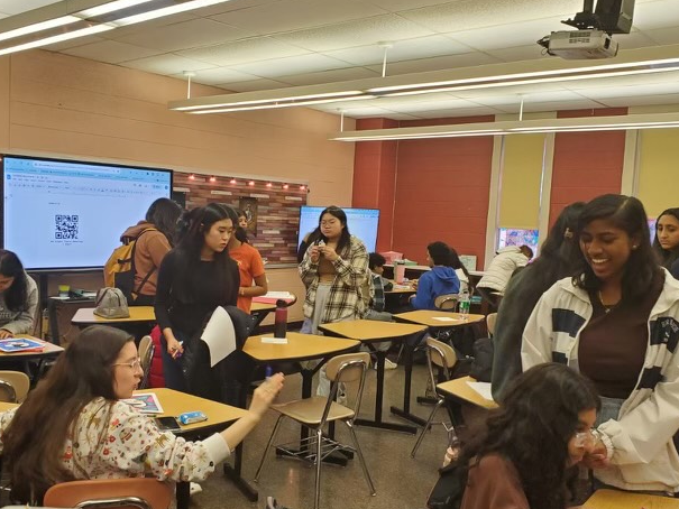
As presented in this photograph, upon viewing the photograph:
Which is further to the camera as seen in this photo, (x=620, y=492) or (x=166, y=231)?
(x=166, y=231)

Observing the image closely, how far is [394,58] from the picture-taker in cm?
590

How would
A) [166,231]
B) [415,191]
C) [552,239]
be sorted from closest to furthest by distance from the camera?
1. [552,239]
2. [166,231]
3. [415,191]

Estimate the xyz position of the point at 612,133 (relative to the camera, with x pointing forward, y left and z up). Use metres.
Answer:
(7.99, -3.36, 1.48)

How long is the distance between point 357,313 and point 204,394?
1.86 metres

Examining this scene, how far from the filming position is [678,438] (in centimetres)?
224

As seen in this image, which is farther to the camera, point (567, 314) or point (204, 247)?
point (204, 247)

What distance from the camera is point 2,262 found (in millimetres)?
3852

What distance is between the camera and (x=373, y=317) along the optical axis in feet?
19.4

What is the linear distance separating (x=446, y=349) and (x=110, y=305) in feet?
8.01

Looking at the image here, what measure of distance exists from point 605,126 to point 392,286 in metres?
2.82

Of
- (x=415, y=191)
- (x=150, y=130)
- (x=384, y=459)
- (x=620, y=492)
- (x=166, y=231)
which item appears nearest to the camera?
(x=620, y=492)

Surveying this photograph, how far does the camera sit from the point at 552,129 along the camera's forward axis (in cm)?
667

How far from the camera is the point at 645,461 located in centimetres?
188

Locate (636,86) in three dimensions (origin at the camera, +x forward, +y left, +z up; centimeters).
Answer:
(652, -298, 168)

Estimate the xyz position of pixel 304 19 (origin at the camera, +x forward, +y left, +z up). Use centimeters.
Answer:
(476, 26, 173)

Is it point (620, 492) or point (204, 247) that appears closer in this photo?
point (620, 492)

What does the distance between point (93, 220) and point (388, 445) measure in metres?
3.78

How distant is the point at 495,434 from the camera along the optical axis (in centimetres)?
163

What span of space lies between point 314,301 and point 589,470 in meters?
3.22

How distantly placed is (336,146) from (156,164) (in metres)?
3.05

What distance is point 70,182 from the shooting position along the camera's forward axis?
6.16 meters

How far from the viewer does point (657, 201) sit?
7.72 m
